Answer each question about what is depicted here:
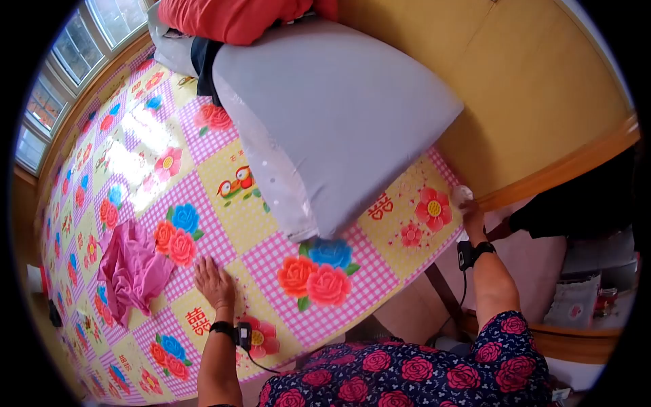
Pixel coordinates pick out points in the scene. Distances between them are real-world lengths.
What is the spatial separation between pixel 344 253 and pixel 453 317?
4.456 feet

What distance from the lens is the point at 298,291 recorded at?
48.3 cm

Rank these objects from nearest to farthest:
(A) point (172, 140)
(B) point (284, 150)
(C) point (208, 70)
(B) point (284, 150)
(C) point (208, 70)
(A) point (172, 140)

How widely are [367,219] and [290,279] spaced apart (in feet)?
0.822

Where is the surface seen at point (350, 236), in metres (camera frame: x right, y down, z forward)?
(0.051, 0.085, 0.524)

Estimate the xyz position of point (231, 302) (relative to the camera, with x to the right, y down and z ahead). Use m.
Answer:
(-0.248, 0.249, 0.437)

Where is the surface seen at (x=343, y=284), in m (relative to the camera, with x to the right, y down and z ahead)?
(0.032, 0.203, 0.496)

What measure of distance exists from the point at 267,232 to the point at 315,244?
0.127m

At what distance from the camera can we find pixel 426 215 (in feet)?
1.825

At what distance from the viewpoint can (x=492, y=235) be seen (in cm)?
121.0

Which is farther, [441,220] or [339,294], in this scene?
[441,220]

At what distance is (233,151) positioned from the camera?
22.02 inches

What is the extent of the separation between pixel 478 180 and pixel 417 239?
26.9 centimetres

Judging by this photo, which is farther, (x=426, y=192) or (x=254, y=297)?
(x=426, y=192)

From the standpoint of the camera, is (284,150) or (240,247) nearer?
(284,150)

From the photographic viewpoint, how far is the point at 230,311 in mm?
421

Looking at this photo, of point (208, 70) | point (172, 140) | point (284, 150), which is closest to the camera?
point (284, 150)

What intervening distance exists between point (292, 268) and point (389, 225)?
0.278 m

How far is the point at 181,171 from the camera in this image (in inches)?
21.07

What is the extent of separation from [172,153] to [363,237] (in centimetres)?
67.4

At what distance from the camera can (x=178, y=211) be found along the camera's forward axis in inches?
19.80

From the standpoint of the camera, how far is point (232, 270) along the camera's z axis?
48.0cm

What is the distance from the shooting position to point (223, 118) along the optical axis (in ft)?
1.954
